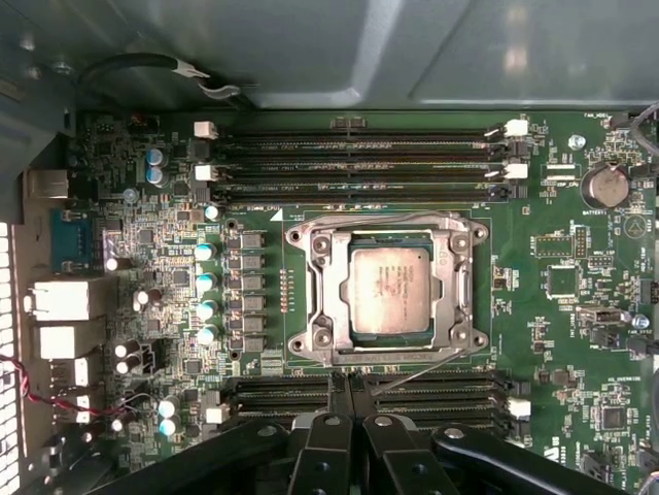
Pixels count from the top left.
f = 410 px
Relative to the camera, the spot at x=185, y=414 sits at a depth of 0.21 metres.
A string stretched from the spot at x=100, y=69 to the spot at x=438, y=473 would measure 0.16 metres.
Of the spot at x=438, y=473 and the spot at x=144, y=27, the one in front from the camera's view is the spot at x=438, y=473.
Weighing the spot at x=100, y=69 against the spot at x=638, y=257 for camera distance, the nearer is the spot at x=100, y=69.
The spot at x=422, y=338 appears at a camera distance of 0.21 metres.
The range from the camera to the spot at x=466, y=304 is 0.21 metres.
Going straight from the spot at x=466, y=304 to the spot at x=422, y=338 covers 0.03 metres.
